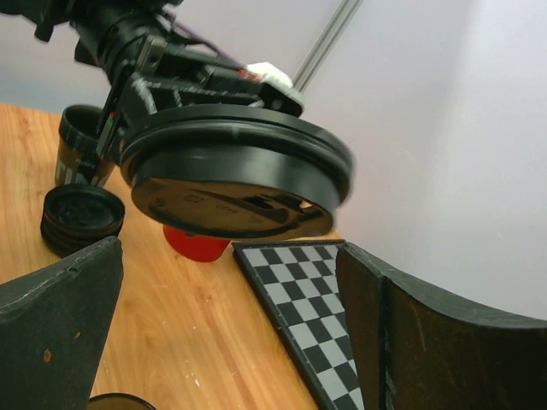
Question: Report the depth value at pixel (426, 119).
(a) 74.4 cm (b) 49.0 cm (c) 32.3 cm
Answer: a

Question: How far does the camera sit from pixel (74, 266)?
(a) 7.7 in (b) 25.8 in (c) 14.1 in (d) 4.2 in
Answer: d

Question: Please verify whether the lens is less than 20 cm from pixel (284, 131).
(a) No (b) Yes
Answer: b

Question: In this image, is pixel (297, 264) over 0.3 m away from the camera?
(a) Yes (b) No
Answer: a

